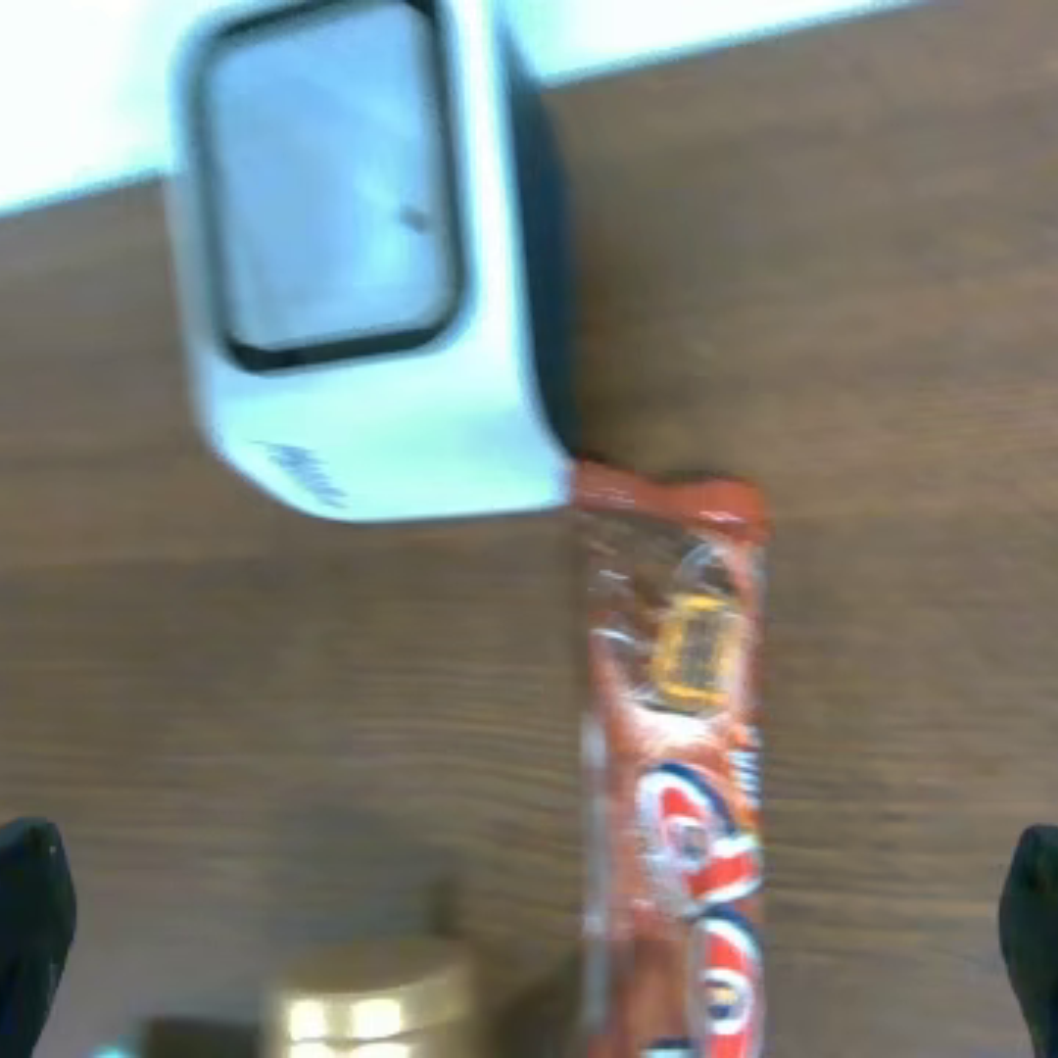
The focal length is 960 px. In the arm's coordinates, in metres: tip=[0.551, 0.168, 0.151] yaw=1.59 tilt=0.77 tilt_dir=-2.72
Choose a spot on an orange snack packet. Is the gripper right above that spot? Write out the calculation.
Orange snack packet: at (674, 539)
Going straight down, the gripper lands at: (742, 829)
Error right in the picture ≈ -0.015 m
Error up in the picture ≈ 0.069 m
Picture right, in the arm's axes = (cos(yaw), sin(yaw)) = (cos(1.59), sin(1.59)) = (-0.019, 1.000)
Picture up, in the arm's axes = (-sin(yaw), cos(yaw)) = (-1.000, -0.019)
Move = error right × picture right + error up × picture up = -0.015 × (-0.019, 1.000) + 0.069 × (-1.000, -0.019) = (-0.069, -0.016) m
Target = tip + move = (0.551, 0.168) + (-0.069, -0.016) = (0.482, 0.152) m
Distance to move = √((-0.069)² + (-0.016)²) = 0.071 m
Lined up (within 0.02 m)? 0.071 ≥ 0.02, so no
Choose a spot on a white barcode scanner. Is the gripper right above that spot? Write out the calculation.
White barcode scanner: at (368, 189)
Going straight down, the gripper lands at: (742, 829)
Error right in the picture ≈ -0.071 m
Error up in the picture ≈ 0.145 m
Picture right, in the arm's axes = (cos(yaw), sin(yaw)) = (cos(1.59), sin(1.59)) = (-0.019, 1.000)
Picture up, in the arm's axes = (-sin(yaw), cos(yaw)) = (-1.000, -0.019)
Move = error right × picture right + error up × picture up = -0.071 × (-0.019, 1.000) + 0.145 × (-1.000, -0.019) = (-0.144, -0.074) m
Target = tip + move = (0.551, 0.168) + (-0.144, -0.074) = (0.407, 0.094) m
Distance to move = √((-0.144)² + (-0.074)²) = 0.162 m
Lined up (within 0.02 m)? 0.162 ≥ 0.02, so no
